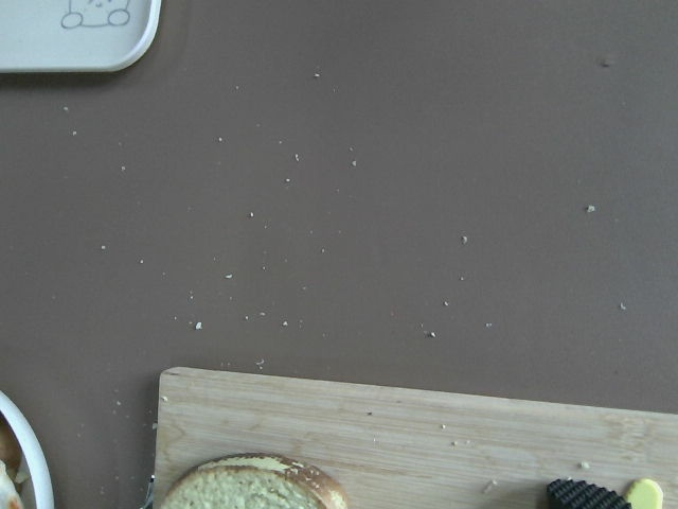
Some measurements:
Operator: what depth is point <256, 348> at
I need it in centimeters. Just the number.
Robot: 29.4
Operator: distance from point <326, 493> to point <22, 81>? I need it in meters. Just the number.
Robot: 0.358
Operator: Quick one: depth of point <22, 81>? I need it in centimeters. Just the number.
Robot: 36.3
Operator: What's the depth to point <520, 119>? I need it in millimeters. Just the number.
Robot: 261
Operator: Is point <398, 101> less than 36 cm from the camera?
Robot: yes
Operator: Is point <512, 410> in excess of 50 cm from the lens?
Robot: no
